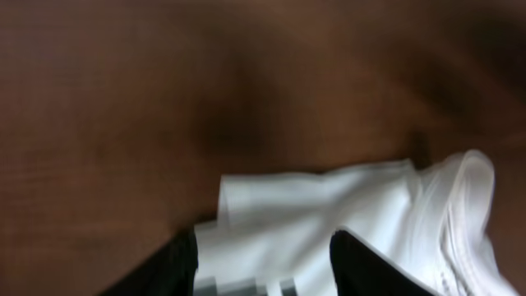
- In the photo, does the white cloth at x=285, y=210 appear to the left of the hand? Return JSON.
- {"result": false}
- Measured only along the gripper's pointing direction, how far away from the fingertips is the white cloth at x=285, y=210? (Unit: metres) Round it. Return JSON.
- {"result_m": 0.10}
